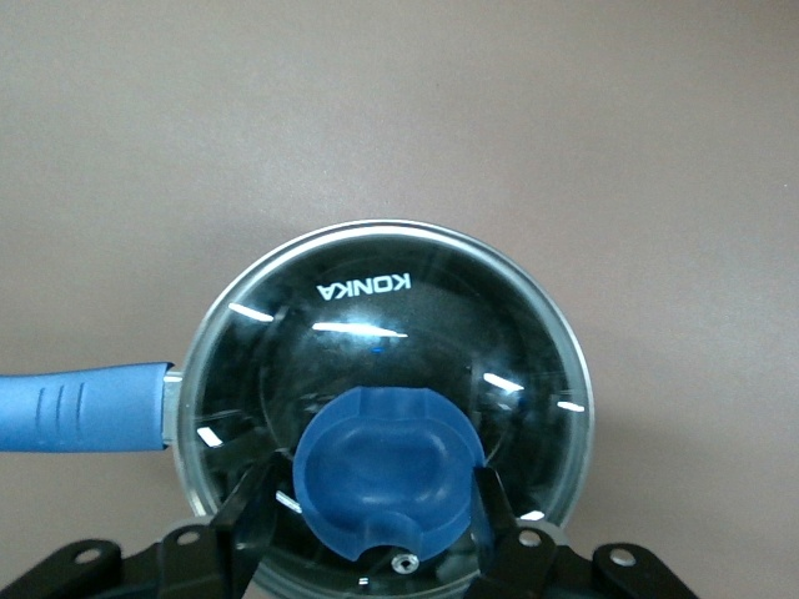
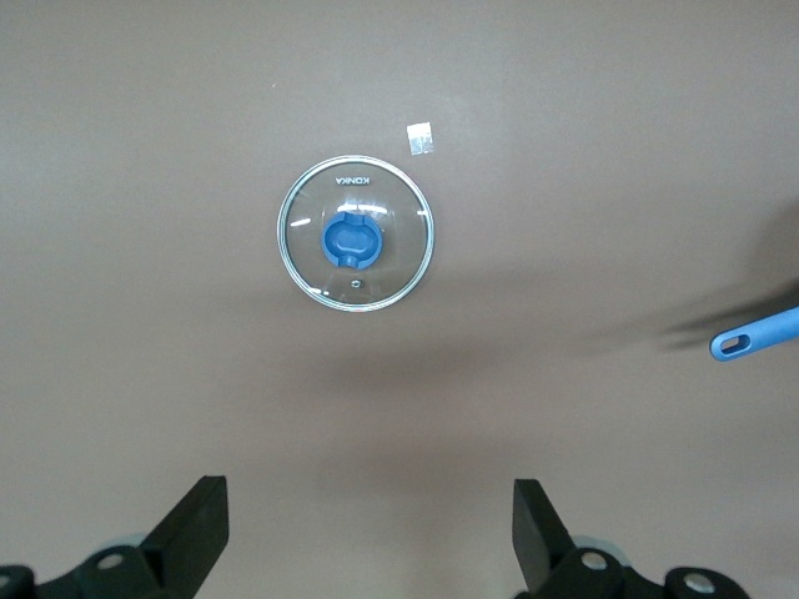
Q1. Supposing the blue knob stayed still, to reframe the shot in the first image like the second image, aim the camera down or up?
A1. down

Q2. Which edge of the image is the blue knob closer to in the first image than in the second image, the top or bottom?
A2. bottom

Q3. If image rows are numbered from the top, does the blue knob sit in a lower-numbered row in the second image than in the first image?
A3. yes

